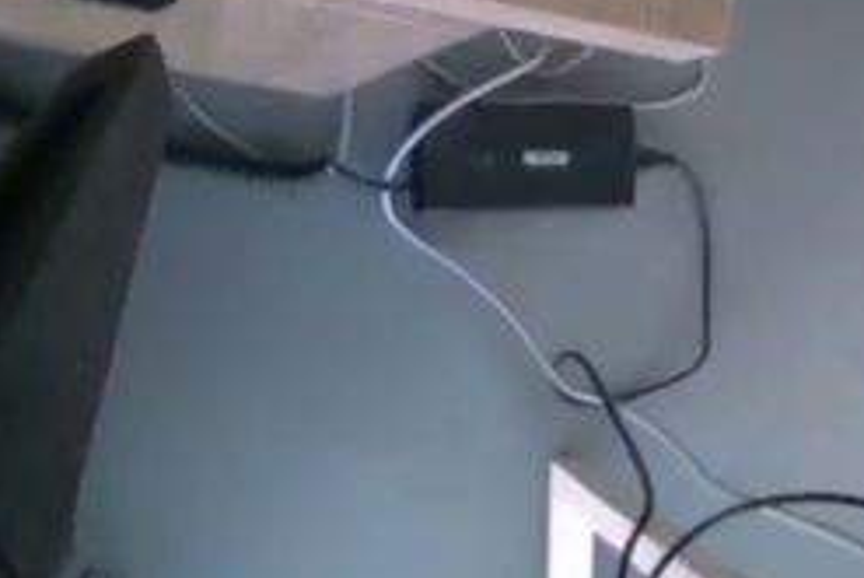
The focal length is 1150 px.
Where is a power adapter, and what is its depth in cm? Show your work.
Position in the image: (512, 152)
Edges: (414, 155), (634, 155)
Apparent size = 634 − 414 = 220 px
Real size ≈ 20.8 cm
Distance = focal length × real size ÷ apparent size = 1150 × 20.8 ÷ 220 = 108.7 cm
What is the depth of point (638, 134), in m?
1.12
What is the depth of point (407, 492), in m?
1.02
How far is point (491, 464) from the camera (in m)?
1.04
